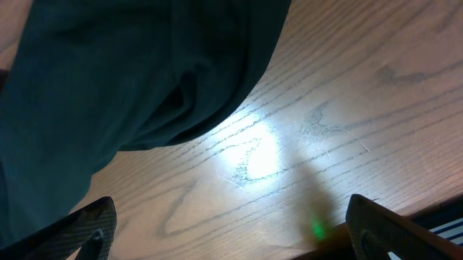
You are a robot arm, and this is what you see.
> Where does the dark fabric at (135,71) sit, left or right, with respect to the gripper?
Should be left.
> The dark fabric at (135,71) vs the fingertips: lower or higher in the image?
In the image, the dark fabric at (135,71) appears higher than the fingertips.
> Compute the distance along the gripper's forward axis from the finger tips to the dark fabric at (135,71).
Roughly 0.128 m ahead of the tips.
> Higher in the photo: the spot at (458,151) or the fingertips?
In the photo, the spot at (458,151) appears higher than the fingertips.
